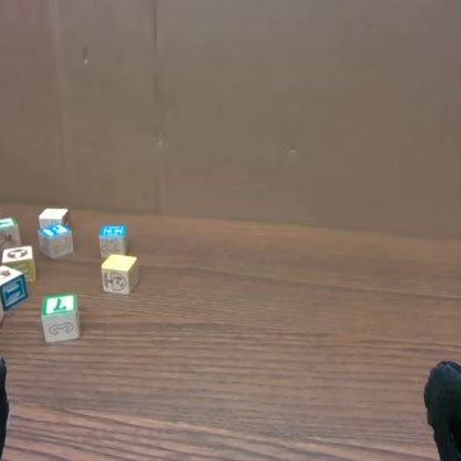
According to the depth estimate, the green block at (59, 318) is 36.8 cm from the camera.
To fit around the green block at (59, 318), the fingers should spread 3.2 cm.
